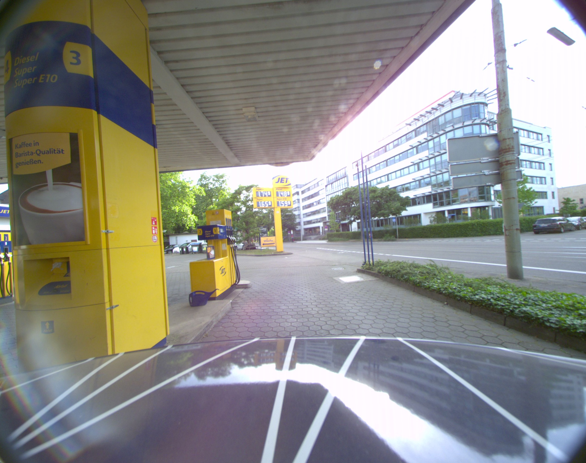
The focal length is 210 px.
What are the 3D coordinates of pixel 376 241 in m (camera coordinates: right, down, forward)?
(12.62, 1.21, 31.74)

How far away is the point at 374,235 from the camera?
37764 mm

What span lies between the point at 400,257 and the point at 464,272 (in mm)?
5567

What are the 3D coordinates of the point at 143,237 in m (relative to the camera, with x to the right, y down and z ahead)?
(-1.83, 0.04, 2.50)

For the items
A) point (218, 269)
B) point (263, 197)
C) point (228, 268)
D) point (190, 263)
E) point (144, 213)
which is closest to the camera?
point (144, 213)

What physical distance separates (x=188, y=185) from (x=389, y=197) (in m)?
34.0

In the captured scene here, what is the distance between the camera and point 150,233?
2640 mm

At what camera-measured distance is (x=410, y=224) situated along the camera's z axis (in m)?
36.5

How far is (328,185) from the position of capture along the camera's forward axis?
211 ft

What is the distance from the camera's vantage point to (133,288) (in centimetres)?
230

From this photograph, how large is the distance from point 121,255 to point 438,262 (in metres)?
12.6

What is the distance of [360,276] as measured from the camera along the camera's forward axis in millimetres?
8068

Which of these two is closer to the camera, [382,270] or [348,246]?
[382,270]

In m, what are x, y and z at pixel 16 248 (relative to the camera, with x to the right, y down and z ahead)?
(-2.35, 0.12, 1.74)

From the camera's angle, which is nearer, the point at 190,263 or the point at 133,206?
the point at 133,206

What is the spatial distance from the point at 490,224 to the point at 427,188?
14412 mm

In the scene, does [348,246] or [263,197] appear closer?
[263,197]

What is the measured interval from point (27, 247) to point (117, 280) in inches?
26.6

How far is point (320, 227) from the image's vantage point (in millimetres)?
71066

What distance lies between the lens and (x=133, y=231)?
236cm

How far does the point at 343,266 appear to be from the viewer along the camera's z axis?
11207 millimetres

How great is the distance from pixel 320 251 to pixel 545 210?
54920mm

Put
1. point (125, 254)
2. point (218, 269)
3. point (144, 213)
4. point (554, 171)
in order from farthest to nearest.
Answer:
point (554, 171), point (218, 269), point (144, 213), point (125, 254)
